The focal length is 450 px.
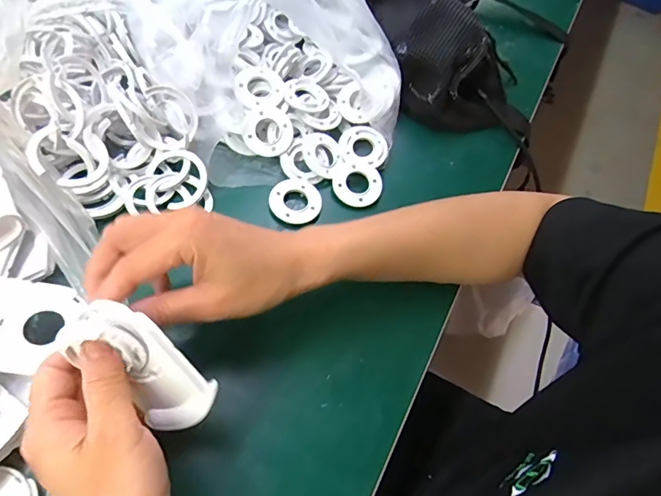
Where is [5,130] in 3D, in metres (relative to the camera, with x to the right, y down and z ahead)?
(-0.234, -0.085, 0.336)

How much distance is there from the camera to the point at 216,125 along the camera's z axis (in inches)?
16.00

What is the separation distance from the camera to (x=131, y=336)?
0.795 feet

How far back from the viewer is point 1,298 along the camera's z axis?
0.978 ft

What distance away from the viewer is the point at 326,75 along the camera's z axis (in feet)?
1.51

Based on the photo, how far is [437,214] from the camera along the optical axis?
13.41 inches

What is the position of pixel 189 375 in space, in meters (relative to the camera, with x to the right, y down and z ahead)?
(-0.076, 0.069, 0.248)

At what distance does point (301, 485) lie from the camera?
11.69 inches

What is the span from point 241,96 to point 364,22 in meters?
0.14

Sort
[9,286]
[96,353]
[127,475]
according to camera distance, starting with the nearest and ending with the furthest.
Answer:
[127,475], [96,353], [9,286]

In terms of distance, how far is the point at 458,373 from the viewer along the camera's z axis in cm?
116.0

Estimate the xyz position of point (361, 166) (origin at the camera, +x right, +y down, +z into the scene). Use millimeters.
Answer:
(29, -75, 416)

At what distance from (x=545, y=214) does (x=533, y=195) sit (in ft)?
0.10

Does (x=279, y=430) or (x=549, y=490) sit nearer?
(x=549, y=490)

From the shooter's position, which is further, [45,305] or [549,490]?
[45,305]

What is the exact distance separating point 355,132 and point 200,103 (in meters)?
0.14

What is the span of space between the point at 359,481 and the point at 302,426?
0.05m

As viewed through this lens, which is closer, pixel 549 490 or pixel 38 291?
pixel 549 490

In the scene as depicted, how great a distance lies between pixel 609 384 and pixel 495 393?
3.063 ft

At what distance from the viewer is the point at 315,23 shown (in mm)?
420

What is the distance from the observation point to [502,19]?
0.61 meters

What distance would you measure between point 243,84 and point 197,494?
1.077 feet

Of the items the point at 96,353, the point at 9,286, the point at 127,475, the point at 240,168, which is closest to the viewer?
the point at 127,475
